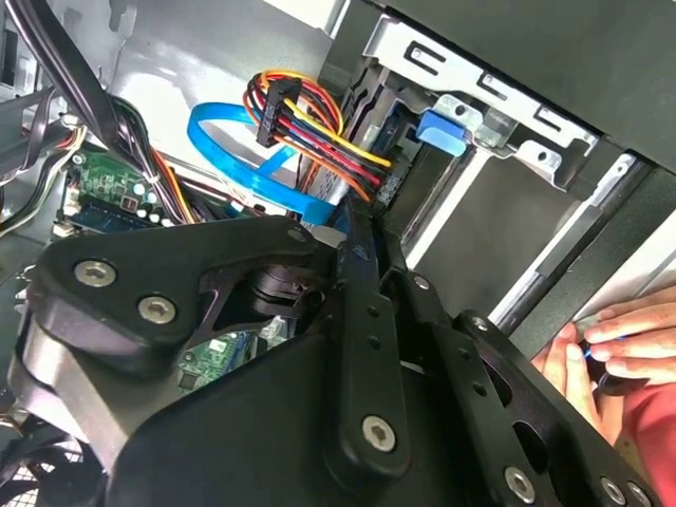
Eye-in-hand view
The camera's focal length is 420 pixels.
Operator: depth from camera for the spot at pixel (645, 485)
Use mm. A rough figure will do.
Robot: Relative to the camera, the spot at pixel (645, 485) sits at a depth of 83 mm.
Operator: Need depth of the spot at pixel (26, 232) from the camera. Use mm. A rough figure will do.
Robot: In camera coordinates, the spot at pixel (26, 232) has a depth of 318 mm.
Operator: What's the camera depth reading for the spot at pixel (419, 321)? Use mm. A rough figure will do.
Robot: The spot at pixel (419, 321) sits 106 mm from the camera.
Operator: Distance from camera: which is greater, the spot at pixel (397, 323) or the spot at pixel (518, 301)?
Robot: Between the spot at pixel (397, 323) and the spot at pixel (518, 301), the object deeper in the scene is the spot at pixel (518, 301).
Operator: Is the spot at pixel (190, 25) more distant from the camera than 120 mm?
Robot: Yes.
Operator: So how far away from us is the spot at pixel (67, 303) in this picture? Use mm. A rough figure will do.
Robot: The spot at pixel (67, 303) appears at a camera distance of 63 mm.
